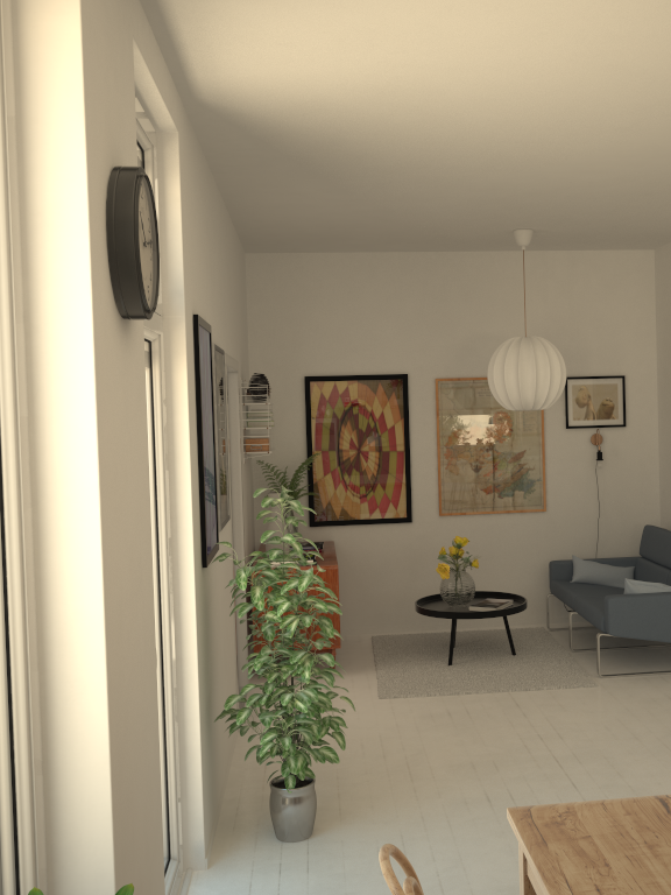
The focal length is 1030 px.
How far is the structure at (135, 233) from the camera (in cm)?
253.7
